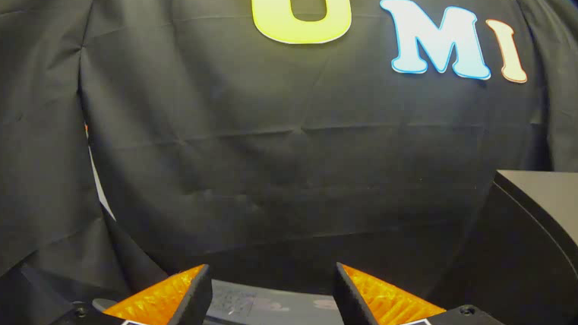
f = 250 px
Q1. What's the depth of the spot at pixel (106, 63) in this frame? [m] Tell me briefly.
A1. That's 0.45 meters.

Q2. How far into the scene is the spot at pixel (216, 7), counting from the camera? [m] Tell me briefly.
A2. 0.50 meters.

Q3. Camera-to-spot at pixel (162, 155) range? [m] Tell me briefly.
A3. The spot at pixel (162, 155) sits about 0.57 meters away.

Q4. What is the true 3D distance from the spot at pixel (455, 39) to the spot at pixel (275, 38)? [m] Tell me briefly.
A4. About 0.56 meters.

